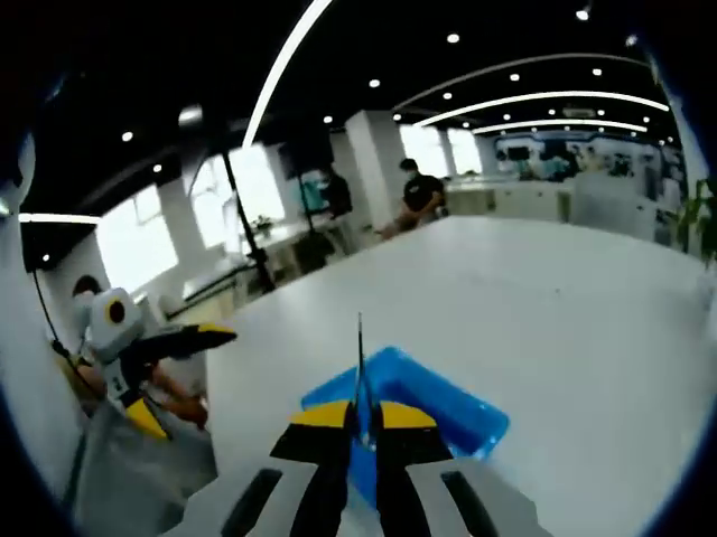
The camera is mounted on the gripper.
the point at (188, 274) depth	3.24 meters
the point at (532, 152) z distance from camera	3.39 meters
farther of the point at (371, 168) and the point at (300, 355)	the point at (371, 168)
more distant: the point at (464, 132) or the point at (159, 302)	the point at (464, 132)
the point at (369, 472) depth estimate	0.17 meters
